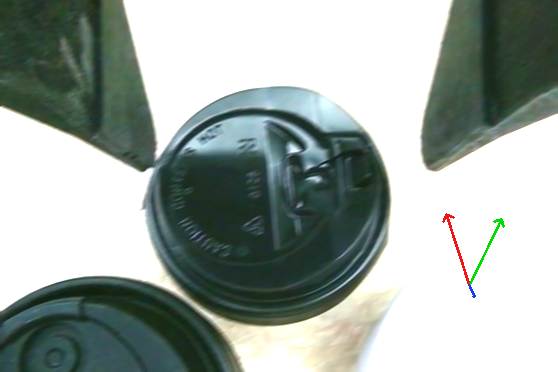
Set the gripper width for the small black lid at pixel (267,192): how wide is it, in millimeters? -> About 85 mm, judging by the image.
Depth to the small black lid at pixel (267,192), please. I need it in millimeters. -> 158 mm.
